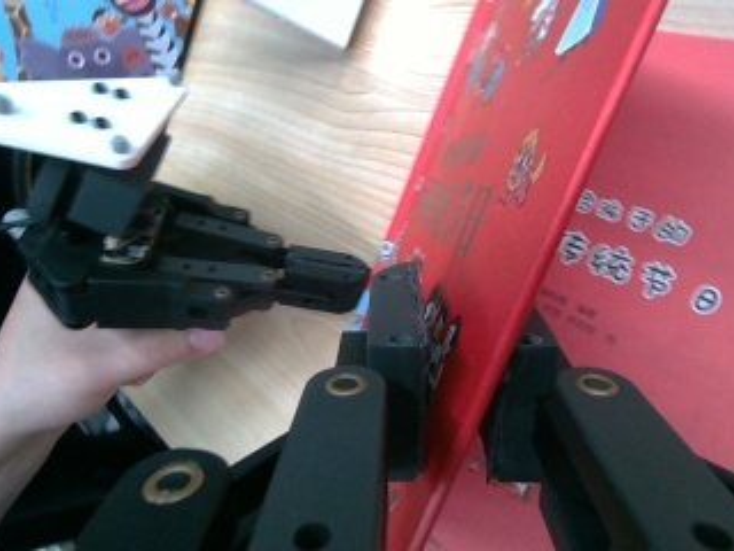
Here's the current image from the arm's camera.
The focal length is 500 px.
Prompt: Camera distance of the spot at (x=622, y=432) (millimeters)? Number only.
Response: 60

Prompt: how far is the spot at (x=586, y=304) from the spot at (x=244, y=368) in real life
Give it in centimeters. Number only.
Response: 20.2

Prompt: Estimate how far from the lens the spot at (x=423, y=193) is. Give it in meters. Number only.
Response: 0.210

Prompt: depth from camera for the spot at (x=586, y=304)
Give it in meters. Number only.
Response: 0.189

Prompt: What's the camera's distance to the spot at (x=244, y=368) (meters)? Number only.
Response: 0.306

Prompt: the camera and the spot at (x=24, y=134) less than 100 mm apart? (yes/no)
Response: no

